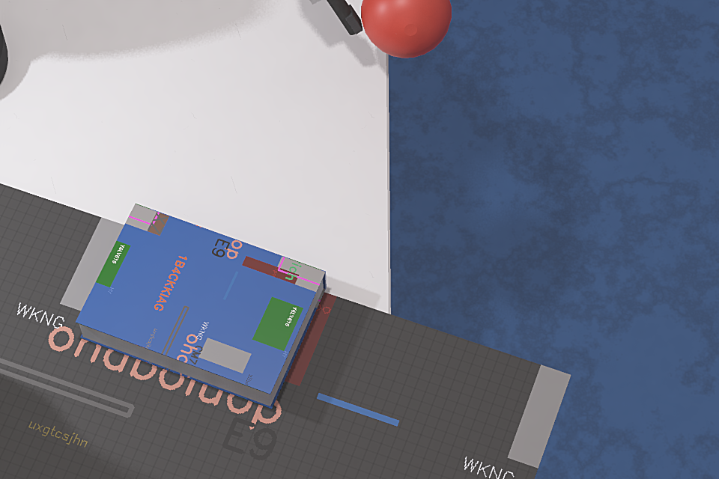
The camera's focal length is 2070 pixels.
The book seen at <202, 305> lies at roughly 6 feet from the camera.
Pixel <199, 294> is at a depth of 6 feet.
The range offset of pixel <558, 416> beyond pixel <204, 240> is 3 feet.
